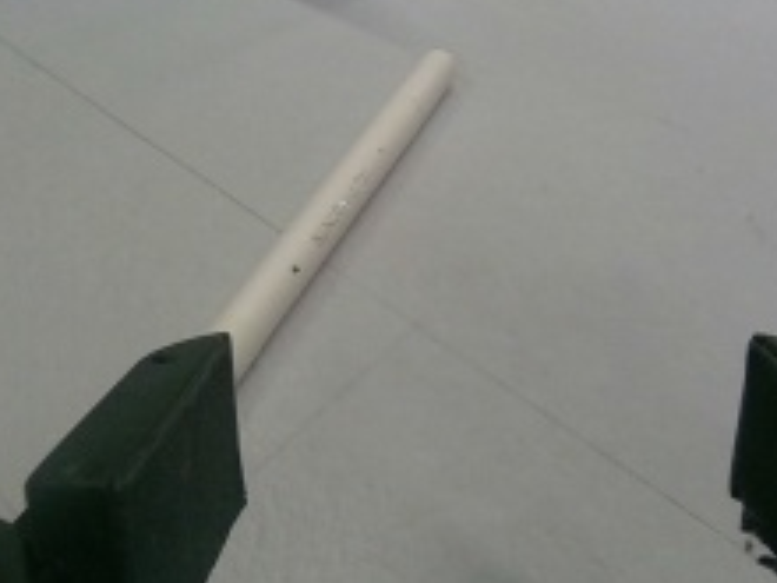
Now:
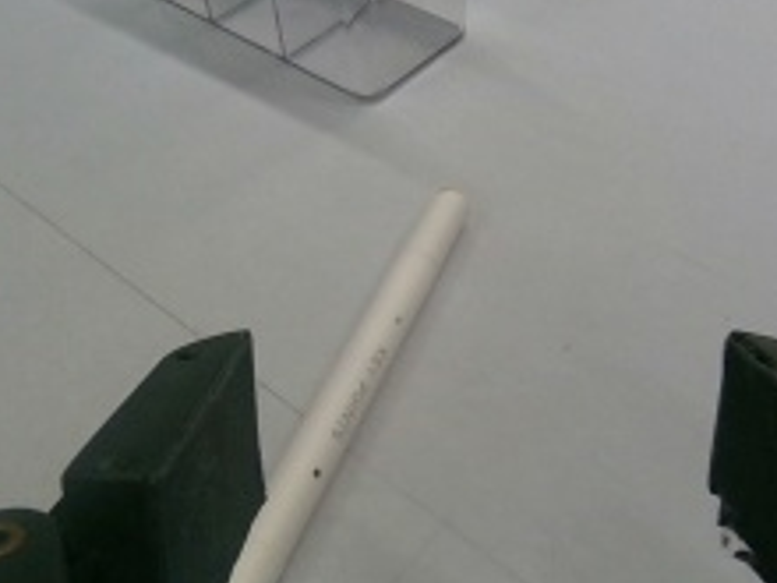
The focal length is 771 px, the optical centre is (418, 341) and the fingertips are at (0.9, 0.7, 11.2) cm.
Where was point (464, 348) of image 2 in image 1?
[444, 183]
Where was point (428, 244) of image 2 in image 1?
[417, 91]
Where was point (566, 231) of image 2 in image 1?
[550, 94]
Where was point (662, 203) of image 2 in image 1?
[645, 76]
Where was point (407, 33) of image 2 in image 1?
out of view
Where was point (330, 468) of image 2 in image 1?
[310, 268]
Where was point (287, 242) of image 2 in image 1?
[280, 96]
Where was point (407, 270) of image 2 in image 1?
[394, 112]
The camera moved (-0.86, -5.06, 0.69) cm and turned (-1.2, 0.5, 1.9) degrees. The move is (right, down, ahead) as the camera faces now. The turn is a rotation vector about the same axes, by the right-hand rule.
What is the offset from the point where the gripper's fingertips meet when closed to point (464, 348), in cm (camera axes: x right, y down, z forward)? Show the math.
Same point in image 1: (444, 183)
Lens distortion: small
Corrected for the turn = (444, 183) rotated by (1.2, -0.5, -1.9) degrees = (432, 165)
Parallax in y = 165 - 348 = -183 px
Pixels from centre = 165 - 341 = -176 px
Depth = (focal length · move down - pixels from centre · move ahead) / parallax = (771 · (-5.06) - (-176) · 0.69) / (-183) = (-3901.26 - (-121.44)) / (-183) = -3779.82 / (-183) = 20.7 cm
Right of the camera = (x - centre x) · depth / focal length = (464 - 418) · 20.7 / 771 = 1.2 cm
Down from the camera = (y - centre y) · depth / focal length = (348 - 341) · 20.7 / 771 = 0.2 cm
Offset = (right, down, depth) - fingertips = (1.2, 0.2, 20.7) - (0.9, 0.7, 11.2) = (0.3, -0.5, 9.5) cm
Between the fingers? no
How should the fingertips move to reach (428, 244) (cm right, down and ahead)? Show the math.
Same point in image 1: (417, 91)
Lens distortion: small
Corrected for the turn = (417, 91) rotated by (1.2, -0.5, -1.9) degrees = (402, 73)
Parallax in y = 73 - 244 = -171 px
Pixels from centre = 73 - 341 = -268 px
Depth = (focal length · move down - pixels from centre · move ahead) / parallax = (771 · (-5.06) - (-268) · 0.69) / (-171) = (-3901.26 - (-184.92)) / (-171) = -3716.34 / (-171) = 21.7 cm
Right of the camera = (x - centre x) · depth / focal length = (428 - 418) · 21.7 / 771 = 0.3 cm
Down from the camera = (y - centre y) · depth / focal length = (244 - 341) · 21.7 / 771 = -2.7 cm
Offset = (right, down, depth) - fingertips = (0.3, -2.7, 21.7) - (0.9, 0.7, 11.2) = (-0.6, -3.4, 10.5) cm
Between the fingers? no
